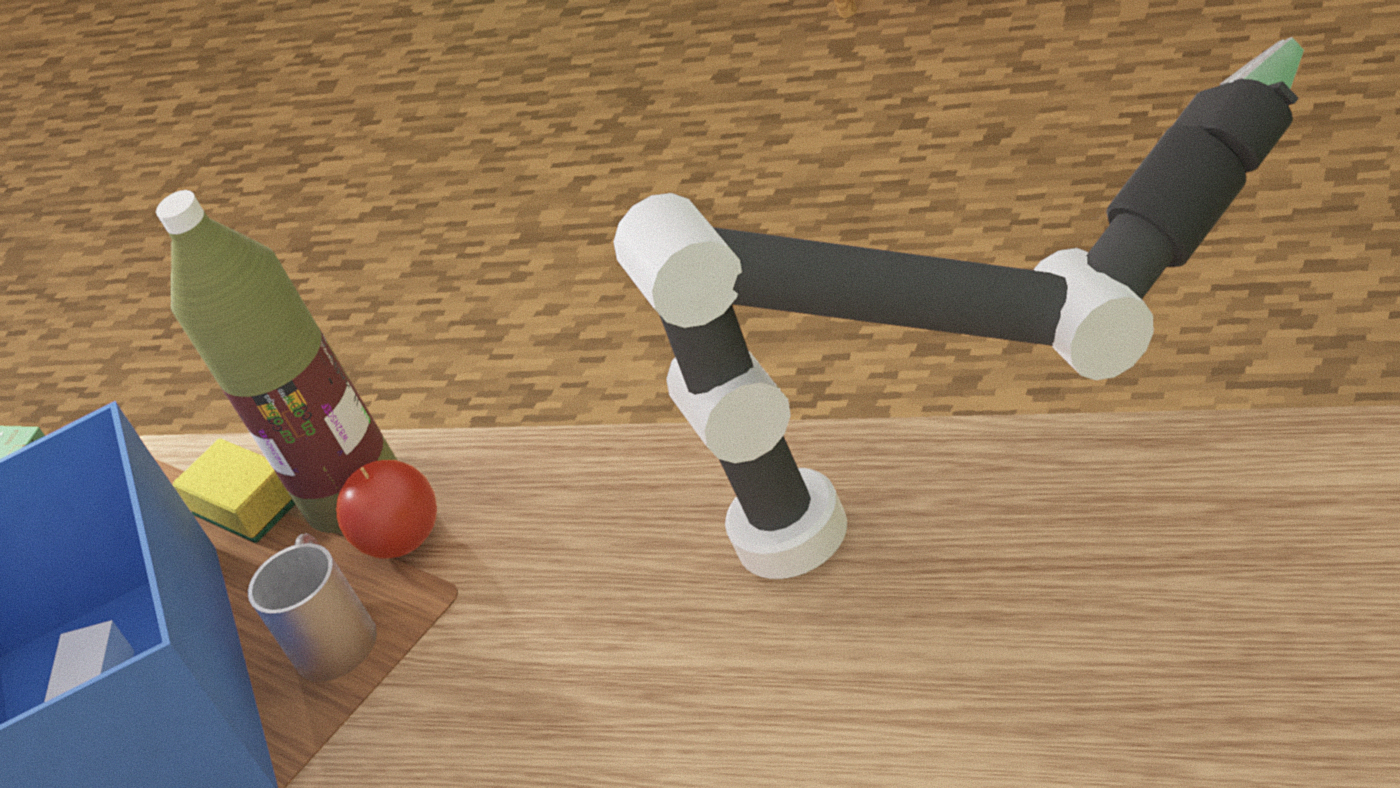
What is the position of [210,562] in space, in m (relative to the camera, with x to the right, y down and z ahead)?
(-0.388, 0.134, 1.977)

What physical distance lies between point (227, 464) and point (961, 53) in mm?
1793

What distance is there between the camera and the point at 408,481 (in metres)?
1.909

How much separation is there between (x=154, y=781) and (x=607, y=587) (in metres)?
0.352

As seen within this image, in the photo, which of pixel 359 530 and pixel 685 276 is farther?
pixel 359 530

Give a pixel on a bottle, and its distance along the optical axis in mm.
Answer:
[269,359], 1873 mm

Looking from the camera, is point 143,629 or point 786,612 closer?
point 786,612

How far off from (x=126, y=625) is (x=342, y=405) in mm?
260

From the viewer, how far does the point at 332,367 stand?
6.312 ft

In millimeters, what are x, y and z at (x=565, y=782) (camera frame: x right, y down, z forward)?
(-92, 267, 1712)

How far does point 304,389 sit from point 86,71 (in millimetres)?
2735

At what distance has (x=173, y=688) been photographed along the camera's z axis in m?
1.713

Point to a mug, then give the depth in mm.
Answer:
(312,611), 1824 mm

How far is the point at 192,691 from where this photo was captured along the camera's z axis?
1.719 m

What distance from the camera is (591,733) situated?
5.700 ft

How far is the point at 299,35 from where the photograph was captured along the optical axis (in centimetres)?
428.0

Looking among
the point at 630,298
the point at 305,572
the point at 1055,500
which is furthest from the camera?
the point at 630,298

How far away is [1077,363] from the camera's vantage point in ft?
5.428

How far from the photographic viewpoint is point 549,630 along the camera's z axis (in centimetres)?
182.7
